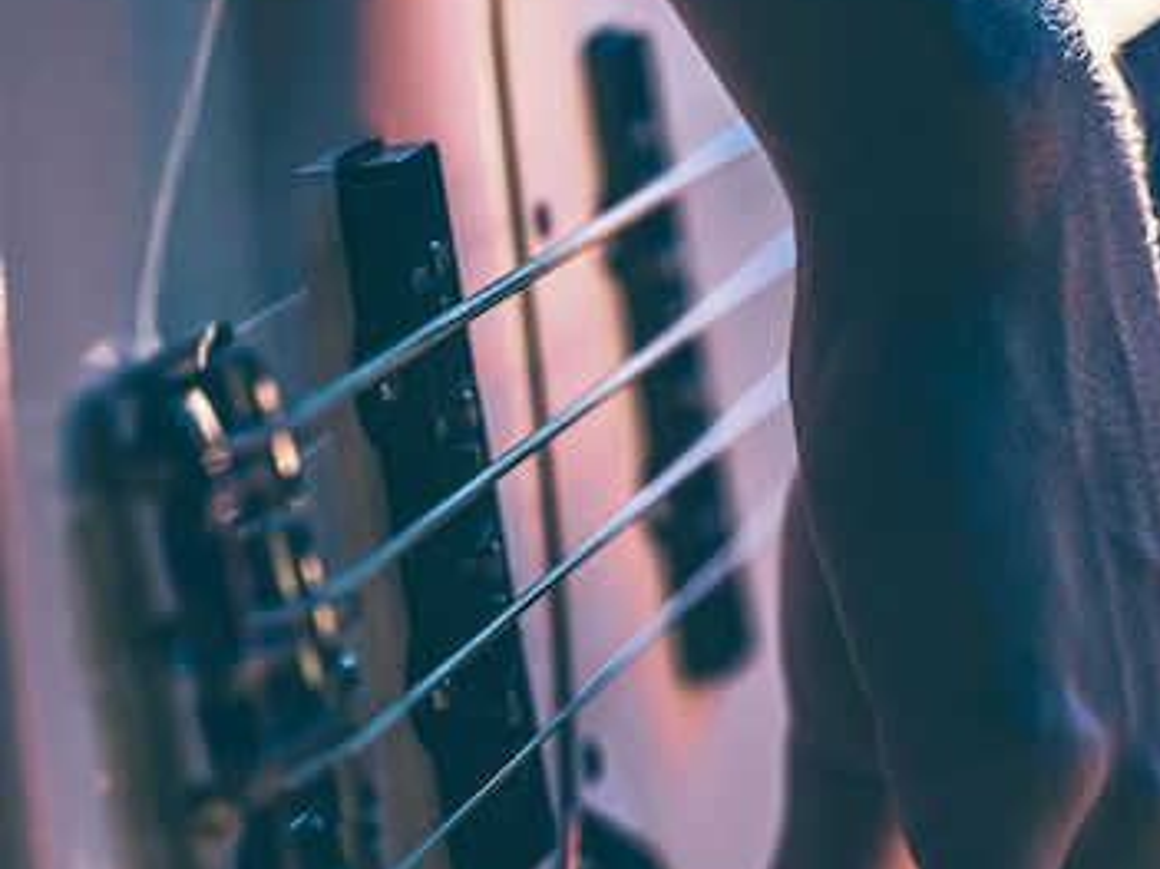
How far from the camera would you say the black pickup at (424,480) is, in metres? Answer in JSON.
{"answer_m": 0.469}
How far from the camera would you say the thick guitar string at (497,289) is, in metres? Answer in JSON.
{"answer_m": 0.487}
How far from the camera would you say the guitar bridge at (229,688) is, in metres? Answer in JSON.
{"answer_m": 0.412}
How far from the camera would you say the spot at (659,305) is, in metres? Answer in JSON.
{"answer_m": 0.568}
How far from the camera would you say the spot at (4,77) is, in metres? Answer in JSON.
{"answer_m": 0.412}
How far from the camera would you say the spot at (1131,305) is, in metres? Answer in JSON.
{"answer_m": 0.456}
